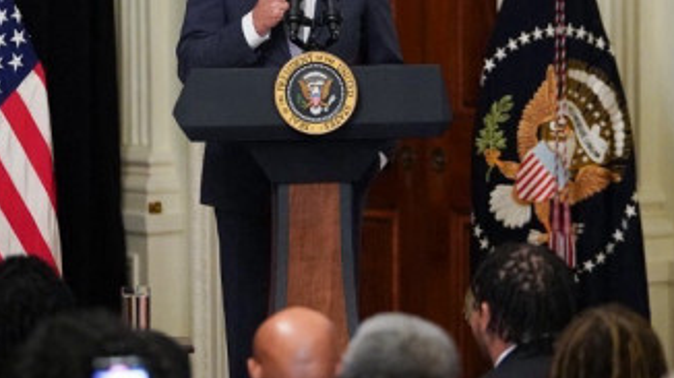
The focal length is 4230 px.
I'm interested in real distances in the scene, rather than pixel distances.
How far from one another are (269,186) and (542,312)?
7.17ft

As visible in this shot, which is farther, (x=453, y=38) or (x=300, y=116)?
(x=453, y=38)

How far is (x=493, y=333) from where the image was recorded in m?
8.88

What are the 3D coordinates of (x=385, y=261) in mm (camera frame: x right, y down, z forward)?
(172, 256, 14986)

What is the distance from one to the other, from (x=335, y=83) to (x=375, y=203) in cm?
495

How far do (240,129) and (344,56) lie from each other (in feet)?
3.01

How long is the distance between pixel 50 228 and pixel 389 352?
697 cm

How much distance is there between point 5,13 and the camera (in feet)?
44.9

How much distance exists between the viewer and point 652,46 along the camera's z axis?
13.6 meters

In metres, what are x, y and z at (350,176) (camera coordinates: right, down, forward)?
(0.03, -0.03, 10.33)

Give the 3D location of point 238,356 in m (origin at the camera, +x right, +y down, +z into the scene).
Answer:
(-0.25, 0.43, 10.86)

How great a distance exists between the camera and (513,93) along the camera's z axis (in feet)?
42.6

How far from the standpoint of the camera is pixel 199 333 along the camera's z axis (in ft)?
48.5

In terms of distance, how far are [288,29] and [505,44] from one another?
2.80m

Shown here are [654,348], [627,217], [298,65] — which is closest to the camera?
[654,348]

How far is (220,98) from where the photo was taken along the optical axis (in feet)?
33.2

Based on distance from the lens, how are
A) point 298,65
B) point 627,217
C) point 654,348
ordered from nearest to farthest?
point 654,348, point 298,65, point 627,217

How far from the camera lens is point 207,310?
48.6ft

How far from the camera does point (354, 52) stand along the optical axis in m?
11.0

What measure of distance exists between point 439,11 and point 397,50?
3.72 metres

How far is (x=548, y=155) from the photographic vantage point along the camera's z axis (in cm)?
1276

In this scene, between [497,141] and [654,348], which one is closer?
[654,348]
